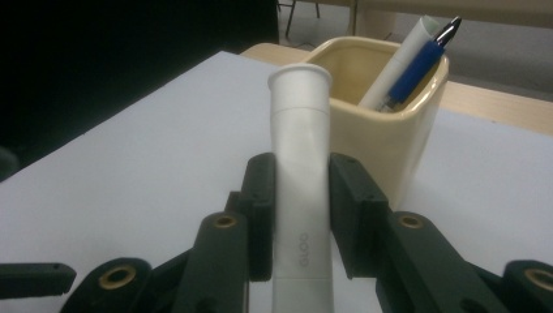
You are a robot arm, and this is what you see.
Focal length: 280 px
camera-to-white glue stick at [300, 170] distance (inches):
3.4
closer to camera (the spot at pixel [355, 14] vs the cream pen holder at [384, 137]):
cream pen holder at [384, 137]
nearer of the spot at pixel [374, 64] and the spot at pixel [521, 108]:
spot at pixel [374, 64]
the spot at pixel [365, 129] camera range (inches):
5.7
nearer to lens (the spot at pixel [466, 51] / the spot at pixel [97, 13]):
spot at pixel [97, 13]
